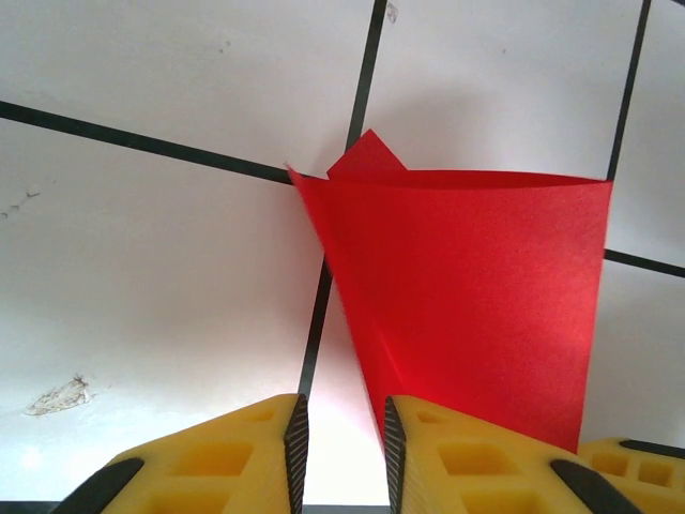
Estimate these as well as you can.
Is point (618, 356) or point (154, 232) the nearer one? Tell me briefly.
Point (154, 232) is closer to the camera.
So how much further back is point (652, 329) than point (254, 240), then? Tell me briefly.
That's about 45 mm.
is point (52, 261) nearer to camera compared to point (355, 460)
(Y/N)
Y.
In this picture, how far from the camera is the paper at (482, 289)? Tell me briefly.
Roughly 118 mm from the viewpoint.
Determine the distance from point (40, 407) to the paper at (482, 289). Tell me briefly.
~123 mm
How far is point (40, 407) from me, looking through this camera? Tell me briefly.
Close to 110 mm.
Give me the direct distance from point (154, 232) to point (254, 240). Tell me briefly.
27 mm or so.
